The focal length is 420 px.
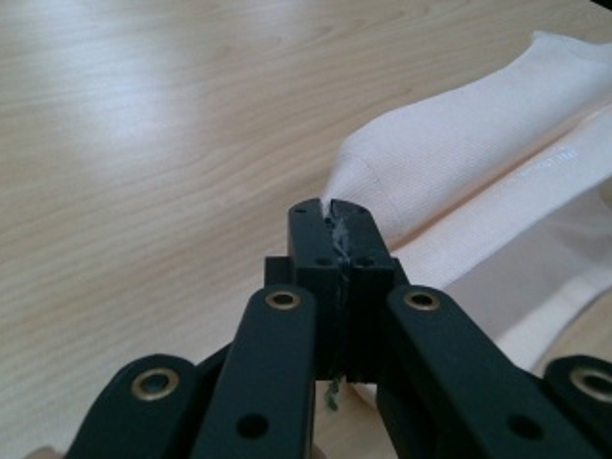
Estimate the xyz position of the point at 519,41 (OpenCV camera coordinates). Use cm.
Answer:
(18.8, -16.7, 37.5)

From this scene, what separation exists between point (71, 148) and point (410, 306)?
197 millimetres

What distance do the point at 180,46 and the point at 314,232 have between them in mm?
240

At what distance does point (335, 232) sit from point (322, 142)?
148mm

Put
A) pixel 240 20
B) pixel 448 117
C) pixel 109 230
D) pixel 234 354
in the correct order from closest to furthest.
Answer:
pixel 234 354 → pixel 448 117 → pixel 109 230 → pixel 240 20

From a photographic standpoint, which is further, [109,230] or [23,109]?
[23,109]

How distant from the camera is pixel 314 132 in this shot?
24.4 centimetres

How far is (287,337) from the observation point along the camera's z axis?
65mm

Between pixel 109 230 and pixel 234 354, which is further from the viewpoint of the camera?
pixel 109 230

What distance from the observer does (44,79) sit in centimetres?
23.5

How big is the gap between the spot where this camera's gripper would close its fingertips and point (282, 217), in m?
0.087

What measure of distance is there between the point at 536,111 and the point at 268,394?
0.157 m

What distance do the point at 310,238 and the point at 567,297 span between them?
0.161 meters

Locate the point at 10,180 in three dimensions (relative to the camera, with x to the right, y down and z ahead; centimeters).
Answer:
(-13.7, -2.3, 18.5)

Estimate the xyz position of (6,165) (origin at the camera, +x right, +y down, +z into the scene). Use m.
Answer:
(-0.143, -0.031, 0.190)

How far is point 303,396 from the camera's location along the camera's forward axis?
0.175 feet

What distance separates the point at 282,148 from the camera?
23.1cm

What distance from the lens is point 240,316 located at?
163mm

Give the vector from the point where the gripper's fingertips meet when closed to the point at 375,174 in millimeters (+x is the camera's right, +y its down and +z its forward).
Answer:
(18, -25, 20)

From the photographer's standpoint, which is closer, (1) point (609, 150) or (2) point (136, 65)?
(1) point (609, 150)

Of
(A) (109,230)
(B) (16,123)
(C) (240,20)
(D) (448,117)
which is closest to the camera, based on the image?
(D) (448,117)

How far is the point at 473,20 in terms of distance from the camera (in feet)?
1.280

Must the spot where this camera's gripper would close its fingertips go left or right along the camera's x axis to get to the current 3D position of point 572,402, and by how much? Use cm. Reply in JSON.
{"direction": "right", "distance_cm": 3.1}

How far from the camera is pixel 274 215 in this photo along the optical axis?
19.9cm

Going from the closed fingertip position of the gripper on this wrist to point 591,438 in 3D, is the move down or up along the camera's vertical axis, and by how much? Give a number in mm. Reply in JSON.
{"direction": "down", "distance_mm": 18}

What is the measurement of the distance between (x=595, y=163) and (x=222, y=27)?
25.7 cm

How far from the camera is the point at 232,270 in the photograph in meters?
0.176
